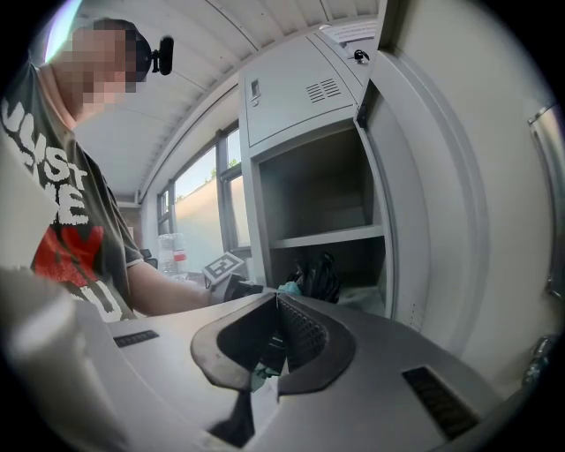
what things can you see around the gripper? a person, a metal cabinet, windows, a black and white marker board, some dark items on a shelf
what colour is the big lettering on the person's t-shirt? the lettering is mostly white, with some red.
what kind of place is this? it's a room with pale walls, a ridged white ceiling and windows along one side.
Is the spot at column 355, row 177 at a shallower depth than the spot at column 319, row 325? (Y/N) N.
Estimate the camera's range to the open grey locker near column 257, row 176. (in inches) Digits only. 12.4
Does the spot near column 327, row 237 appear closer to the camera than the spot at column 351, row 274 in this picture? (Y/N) Y.
